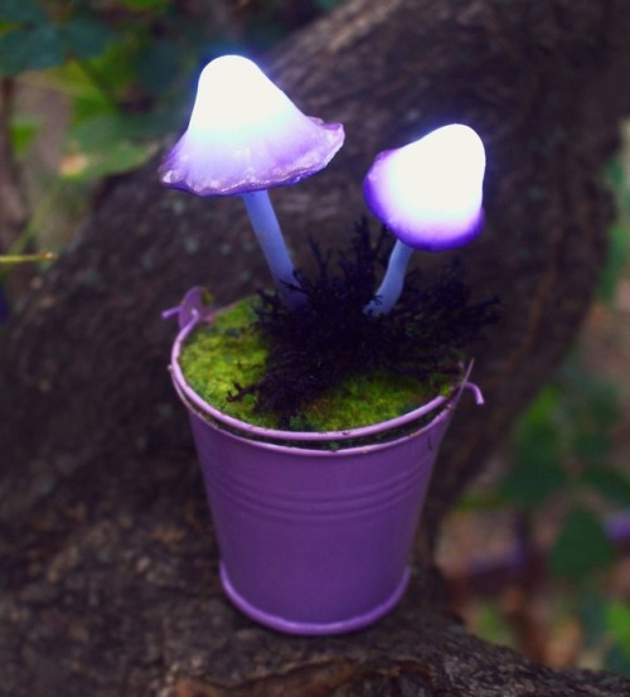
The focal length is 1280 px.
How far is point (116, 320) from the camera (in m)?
0.41
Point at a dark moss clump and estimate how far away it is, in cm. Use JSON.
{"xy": [359, 334], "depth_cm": 32.3}
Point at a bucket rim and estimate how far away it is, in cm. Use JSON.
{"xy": [251, 430], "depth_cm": 31.3}
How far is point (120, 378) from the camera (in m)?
0.40
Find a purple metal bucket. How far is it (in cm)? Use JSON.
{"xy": [310, 508], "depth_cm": 32.6}
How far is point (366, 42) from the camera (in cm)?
43.5
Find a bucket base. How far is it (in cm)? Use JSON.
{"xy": [313, 627], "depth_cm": 35.5}
